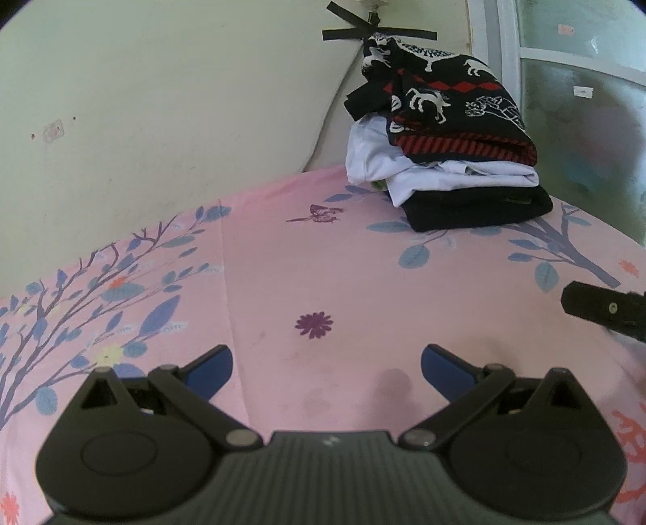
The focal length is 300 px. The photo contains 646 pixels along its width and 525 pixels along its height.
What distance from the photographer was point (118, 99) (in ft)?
0.866

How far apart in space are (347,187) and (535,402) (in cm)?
40.6

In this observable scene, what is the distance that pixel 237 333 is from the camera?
201mm

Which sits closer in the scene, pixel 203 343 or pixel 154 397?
pixel 154 397

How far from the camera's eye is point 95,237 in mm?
342

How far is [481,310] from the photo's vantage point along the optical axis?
19.2 centimetres

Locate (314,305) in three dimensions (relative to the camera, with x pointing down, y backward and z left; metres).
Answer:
(0.020, -0.219, 0.010)

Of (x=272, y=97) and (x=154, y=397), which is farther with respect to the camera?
(x=272, y=97)

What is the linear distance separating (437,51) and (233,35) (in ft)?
0.898

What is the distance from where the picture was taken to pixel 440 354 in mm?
116

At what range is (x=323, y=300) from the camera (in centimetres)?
22.2

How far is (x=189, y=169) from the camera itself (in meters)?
0.365

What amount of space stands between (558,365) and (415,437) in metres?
0.152

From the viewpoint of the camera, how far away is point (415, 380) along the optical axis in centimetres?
15.6

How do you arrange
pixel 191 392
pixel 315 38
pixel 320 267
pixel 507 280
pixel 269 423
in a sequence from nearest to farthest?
pixel 191 392
pixel 269 423
pixel 507 280
pixel 320 267
pixel 315 38

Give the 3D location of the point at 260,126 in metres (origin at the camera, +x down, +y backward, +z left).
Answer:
(-0.213, -0.376, 0.096)

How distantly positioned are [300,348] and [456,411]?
129mm

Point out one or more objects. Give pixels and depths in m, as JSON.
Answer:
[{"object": "cream wall", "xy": [162, 101], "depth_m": 0.297}]
